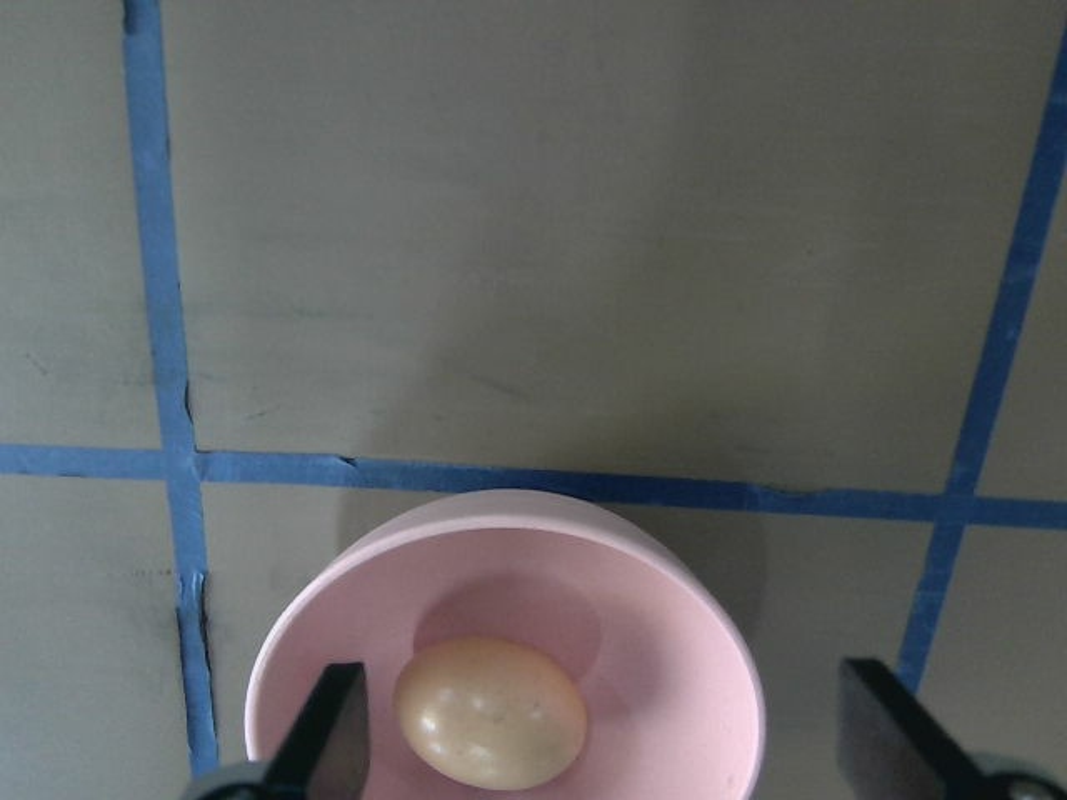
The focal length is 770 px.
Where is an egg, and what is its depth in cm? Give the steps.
Pixel: (490, 712)
Opposite edges: (395, 713), (586, 713)
Size in the image = 586 − 395 = 191 px
True size ≈ 5.7 cm
Depth = focal length × true size / size in the image = 770 × 5.7 / 191 = 23.0 cm
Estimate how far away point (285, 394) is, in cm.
22.6
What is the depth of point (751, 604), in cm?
25.1
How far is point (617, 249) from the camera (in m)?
0.213
